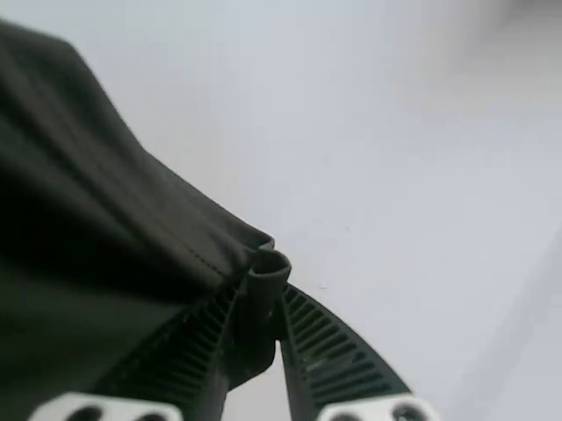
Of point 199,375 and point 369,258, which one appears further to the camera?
point 369,258

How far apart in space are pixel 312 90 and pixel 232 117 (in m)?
0.13

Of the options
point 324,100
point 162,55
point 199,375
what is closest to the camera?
point 199,375

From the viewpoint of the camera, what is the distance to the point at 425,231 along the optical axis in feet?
1.96

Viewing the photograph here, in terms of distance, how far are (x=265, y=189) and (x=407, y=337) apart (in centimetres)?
28.1

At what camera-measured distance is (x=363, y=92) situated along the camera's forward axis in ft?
1.97

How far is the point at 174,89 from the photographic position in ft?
1.50

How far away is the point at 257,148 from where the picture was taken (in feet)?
1.75

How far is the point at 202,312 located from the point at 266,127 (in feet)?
1.45

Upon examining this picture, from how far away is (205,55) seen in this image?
1.516 feet

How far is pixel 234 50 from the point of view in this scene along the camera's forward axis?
47.7cm

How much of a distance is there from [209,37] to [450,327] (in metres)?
0.49

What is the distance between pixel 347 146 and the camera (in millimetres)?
607

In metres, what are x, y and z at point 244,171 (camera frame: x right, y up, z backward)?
(-0.044, 0.048, -0.535)

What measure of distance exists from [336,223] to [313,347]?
506mm

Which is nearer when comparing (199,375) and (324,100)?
(199,375)

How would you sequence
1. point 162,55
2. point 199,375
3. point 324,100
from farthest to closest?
point 324,100 > point 162,55 > point 199,375

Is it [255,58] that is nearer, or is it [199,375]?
[199,375]

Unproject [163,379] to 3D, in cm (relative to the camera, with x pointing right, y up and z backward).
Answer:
(-2.4, -3.6, -8.5)

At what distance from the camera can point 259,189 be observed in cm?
55.2

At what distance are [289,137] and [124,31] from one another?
0.24 metres

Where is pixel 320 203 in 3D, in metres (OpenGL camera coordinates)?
(0.065, 0.007, -0.599)

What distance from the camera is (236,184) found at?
0.54 meters
